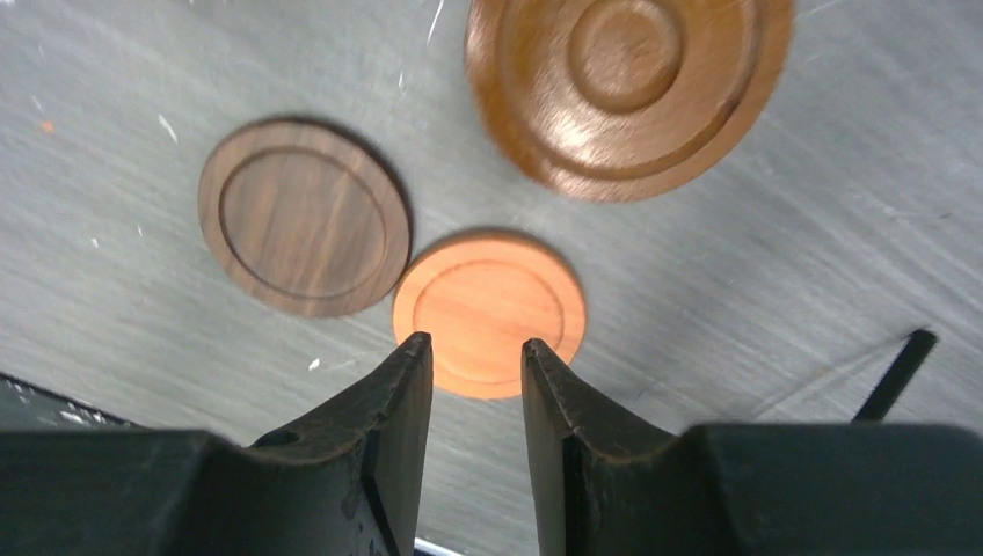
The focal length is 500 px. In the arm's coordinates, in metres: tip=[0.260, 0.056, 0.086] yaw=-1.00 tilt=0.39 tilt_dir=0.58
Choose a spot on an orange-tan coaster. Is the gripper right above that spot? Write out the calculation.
Orange-tan coaster: at (489, 294)
Going straight down, the gripper lands at: (478, 247)
Offset right in the picture ≈ 0.005 m
Offset up in the picture ≈ -0.023 m
Picture right, in the arm's axes = (cos(yaw), sin(yaw)) = (cos(-1.00), sin(-1.00)) = (0.540, -0.841)
Picture up, in the arm's axes = (-sin(yaw), cos(yaw)) = (0.841, 0.540)
Move = offset right * picture right + offset up * picture up = 0.005 * (0.540, -0.841) + (-0.023) * (0.841, 0.540) = (-0.017, -0.017) m
New position = tip + move = (0.260, 0.056) + (-0.017, -0.017) = (0.243, 0.039) m
Distance to move = sqrt((-0.017)^2 + (-0.017)^2) = 0.024 m
Lined up (within 0.02 m)? 0.024 >= 0.02, so no
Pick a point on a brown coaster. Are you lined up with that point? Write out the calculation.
Brown coaster: at (301, 211)
Going straight down, the gripper lands at: (478, 247)
Offset right in the picture ≈ -0.073 m
Offset up in the picture ≈ 0.016 m
Picture right, in the arm's axes = (cos(yaw), sin(yaw)) = (cos(-1.00), sin(-1.00)) = (0.540, -0.841)
Picture up, in the arm's axes = (-sin(yaw), cos(yaw)) = (0.841, 0.540)
Move = offset right * picture right + offset up * picture up = -0.073 * (0.540, -0.841) + 0.016 * (0.841, 0.540) = (-0.026, 0.070) m
New position = tip + move = (0.260, 0.056) + (-0.026, 0.070) = (0.234, 0.126) m
Distance to move = sqrt((-0.026)^2 + 0.070^2) = 0.075 m
Lined up (within 0.02 m)? 0.075 >= 0.02, so no
